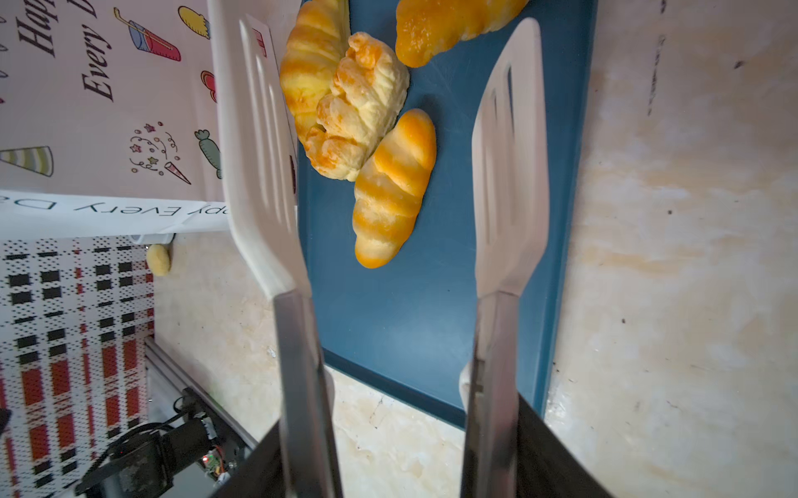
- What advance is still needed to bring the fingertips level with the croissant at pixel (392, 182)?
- approx. 155 millimetres
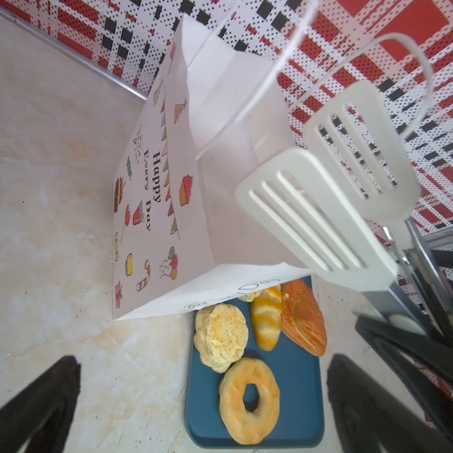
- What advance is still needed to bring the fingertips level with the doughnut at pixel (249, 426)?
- approx. 144 millimetres
